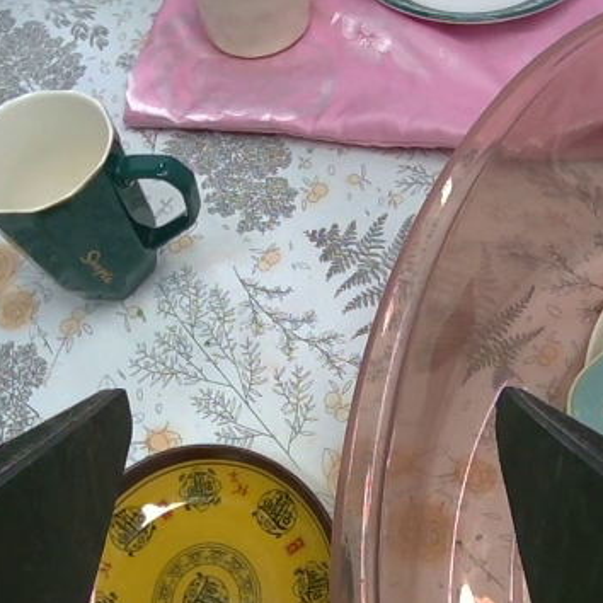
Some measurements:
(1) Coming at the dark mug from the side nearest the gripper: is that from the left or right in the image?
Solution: right
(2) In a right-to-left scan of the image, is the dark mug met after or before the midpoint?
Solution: after
